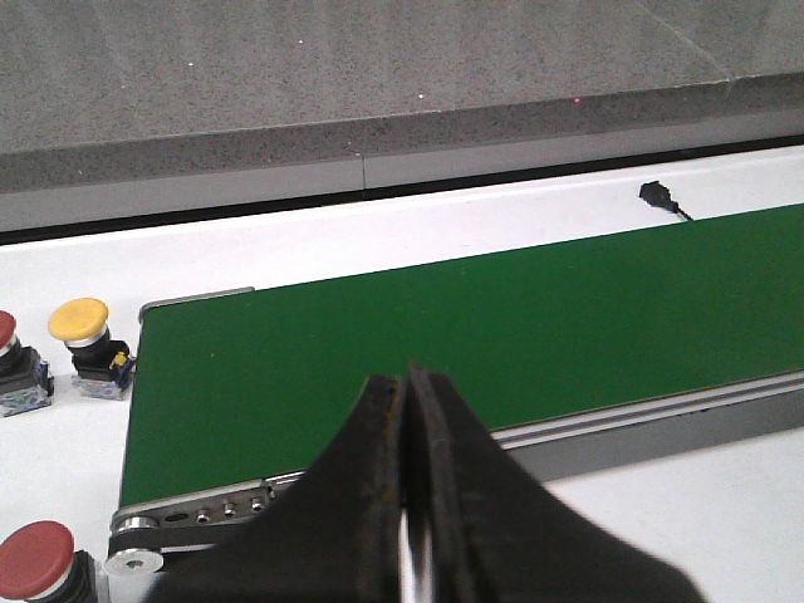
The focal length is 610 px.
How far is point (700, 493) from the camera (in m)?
0.40
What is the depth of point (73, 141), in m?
0.55
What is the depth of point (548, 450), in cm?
37.9
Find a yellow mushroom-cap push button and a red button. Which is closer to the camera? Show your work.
Yellow mushroom-cap push button: pixel (102, 358), depth ~ 43.6 cm
Red button: pixel (38, 553), depth ~ 30.2 cm
Compare the depths: 30.2 < 43.6
Closer: red button
